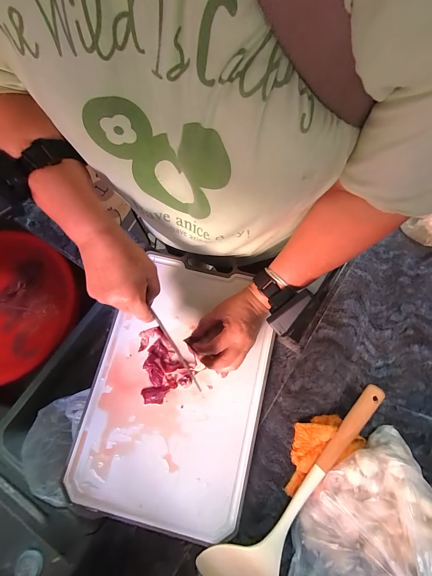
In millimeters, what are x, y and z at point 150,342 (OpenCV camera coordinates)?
(-105, 87, 393)

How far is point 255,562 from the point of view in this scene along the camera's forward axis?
30.3cm

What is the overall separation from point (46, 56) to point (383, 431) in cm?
55.8

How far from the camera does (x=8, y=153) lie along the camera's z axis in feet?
0.789

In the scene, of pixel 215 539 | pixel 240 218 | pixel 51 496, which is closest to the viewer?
pixel 240 218

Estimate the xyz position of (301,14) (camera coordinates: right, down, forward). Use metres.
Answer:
(0.042, -0.134, 0.119)

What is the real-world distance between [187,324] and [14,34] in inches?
13.56

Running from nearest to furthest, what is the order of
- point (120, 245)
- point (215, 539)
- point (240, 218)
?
point (240, 218) → point (120, 245) → point (215, 539)

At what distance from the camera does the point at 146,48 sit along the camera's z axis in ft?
0.523

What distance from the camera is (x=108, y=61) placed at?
0.164 meters

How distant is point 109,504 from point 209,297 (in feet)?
1.064

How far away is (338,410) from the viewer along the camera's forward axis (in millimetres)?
386

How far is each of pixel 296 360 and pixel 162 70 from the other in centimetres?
39.5

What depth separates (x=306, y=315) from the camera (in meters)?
0.411

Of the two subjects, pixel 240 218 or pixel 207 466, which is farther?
pixel 207 466

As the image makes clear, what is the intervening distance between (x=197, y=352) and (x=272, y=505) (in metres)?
0.248

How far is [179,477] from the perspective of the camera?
350mm

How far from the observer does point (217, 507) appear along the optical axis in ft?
1.115

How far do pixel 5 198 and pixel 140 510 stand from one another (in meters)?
0.419

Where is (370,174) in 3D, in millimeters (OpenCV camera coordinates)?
(136, -100, 214)

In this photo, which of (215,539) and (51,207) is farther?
(215,539)

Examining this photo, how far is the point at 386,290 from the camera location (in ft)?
1.396

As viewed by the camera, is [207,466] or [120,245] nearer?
[120,245]
